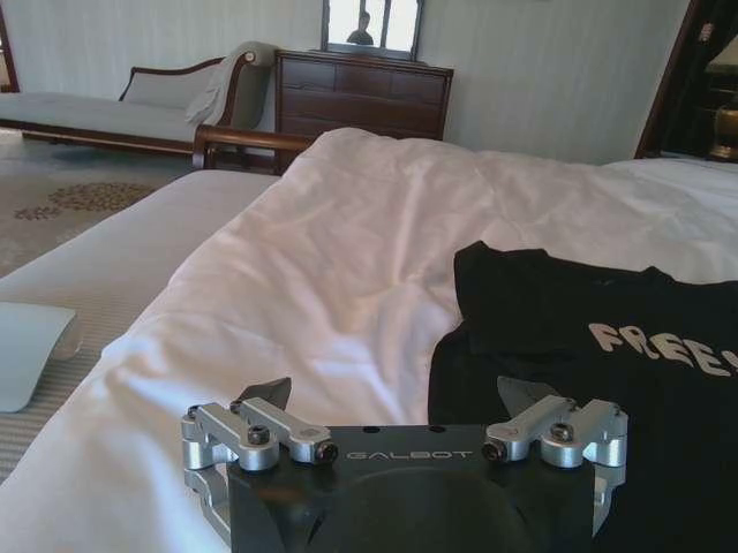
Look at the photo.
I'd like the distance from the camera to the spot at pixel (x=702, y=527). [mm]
The spot at pixel (x=702, y=527) sits about 307 mm away.
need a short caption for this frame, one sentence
A robot gripper faces a black t-shirt laid on a white bed.
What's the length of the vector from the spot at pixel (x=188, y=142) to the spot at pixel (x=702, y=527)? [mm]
They're about 3131 mm apart.
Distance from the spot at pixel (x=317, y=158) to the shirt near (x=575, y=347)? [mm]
They're about 857 mm apart.
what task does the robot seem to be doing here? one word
Folding
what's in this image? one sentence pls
A bedroom seen from above a Galbot gripper, with a black printed t-shirt on white bedding and a chaise longue and dark wooden dresser in the background.
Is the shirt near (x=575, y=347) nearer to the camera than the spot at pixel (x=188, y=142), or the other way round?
That's the shirt near (x=575, y=347).
